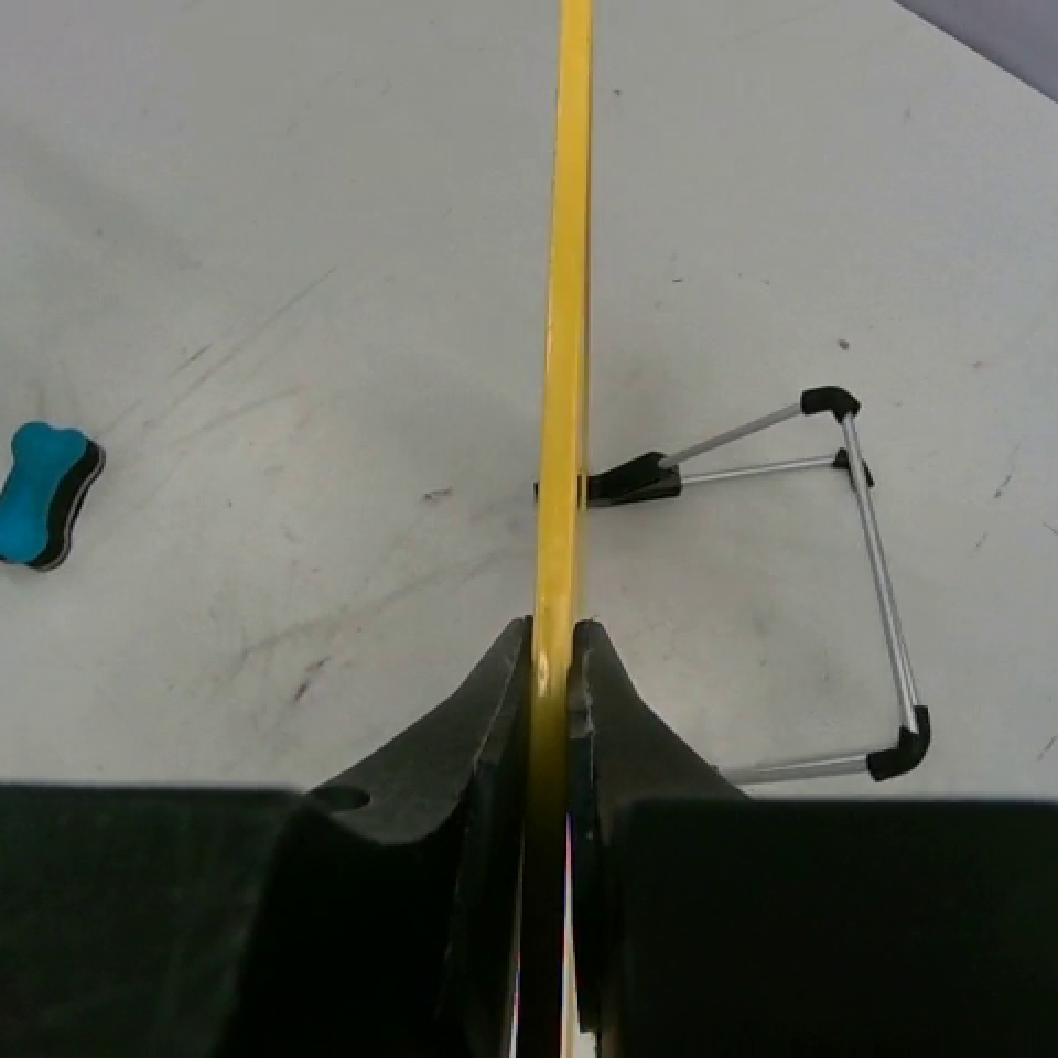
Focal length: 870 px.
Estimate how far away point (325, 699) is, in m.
0.42
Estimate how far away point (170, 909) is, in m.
0.03
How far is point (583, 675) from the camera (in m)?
0.12
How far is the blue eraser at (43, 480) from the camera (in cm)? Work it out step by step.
True size ≈ 7.1 cm
Opposite edges: (10, 563), (65, 428)
Size in the image = √((65 − 10)² + (563 − 428)²) = 146 px
Depth = focal length × true size / size in the image = 870 × 7.1 / 146 = 42.3 cm
